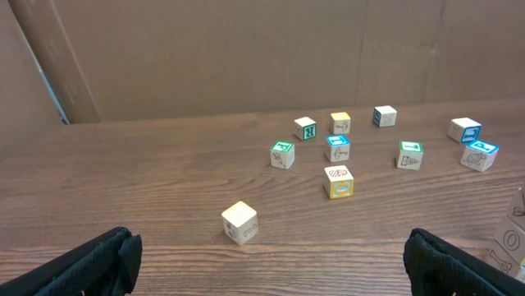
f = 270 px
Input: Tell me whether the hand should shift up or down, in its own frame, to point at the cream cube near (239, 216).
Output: down
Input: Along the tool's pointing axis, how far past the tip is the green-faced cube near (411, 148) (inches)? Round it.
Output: 11
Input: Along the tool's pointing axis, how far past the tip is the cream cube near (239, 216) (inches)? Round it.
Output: 6
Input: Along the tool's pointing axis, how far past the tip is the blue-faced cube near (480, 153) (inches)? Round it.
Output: 10
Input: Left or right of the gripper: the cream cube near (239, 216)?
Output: left
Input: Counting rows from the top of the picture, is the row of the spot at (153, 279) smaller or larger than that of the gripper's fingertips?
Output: larger
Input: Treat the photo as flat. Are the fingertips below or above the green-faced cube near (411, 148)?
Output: below
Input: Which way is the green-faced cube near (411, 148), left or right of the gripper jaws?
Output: right
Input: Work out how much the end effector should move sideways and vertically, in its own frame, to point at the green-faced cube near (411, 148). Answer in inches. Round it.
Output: right by 8 and down by 4
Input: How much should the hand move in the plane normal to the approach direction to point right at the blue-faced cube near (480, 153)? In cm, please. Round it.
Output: right by 30 and down by 9
